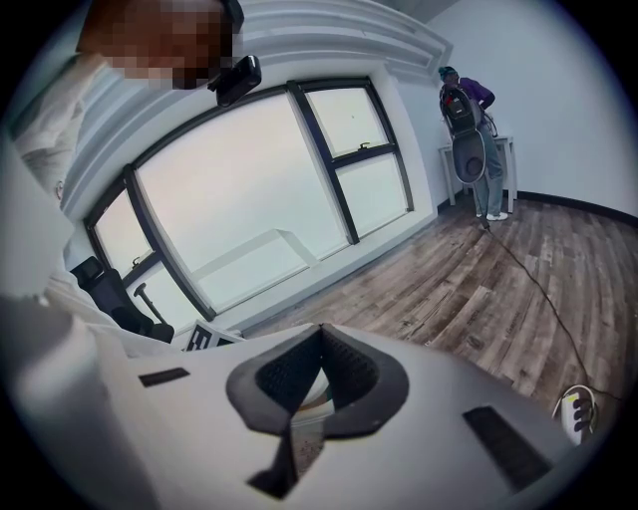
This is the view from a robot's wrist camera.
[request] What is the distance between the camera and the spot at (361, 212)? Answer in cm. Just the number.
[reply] 154.3
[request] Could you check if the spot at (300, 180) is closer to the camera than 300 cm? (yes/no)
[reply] Yes
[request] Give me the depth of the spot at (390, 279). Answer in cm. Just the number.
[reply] 99.7
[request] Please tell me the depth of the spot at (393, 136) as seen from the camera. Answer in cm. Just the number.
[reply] 135.8
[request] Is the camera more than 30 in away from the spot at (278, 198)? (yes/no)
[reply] Yes
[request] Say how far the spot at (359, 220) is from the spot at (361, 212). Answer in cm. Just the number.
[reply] 8.8
